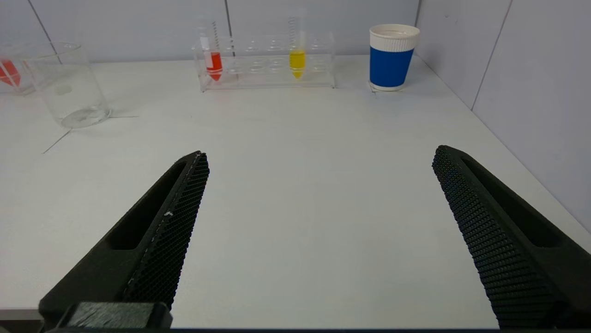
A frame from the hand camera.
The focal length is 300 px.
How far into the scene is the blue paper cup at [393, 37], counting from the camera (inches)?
17.4 in
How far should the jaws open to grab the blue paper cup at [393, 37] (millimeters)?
62 mm
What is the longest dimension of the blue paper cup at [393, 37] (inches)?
4.3 in
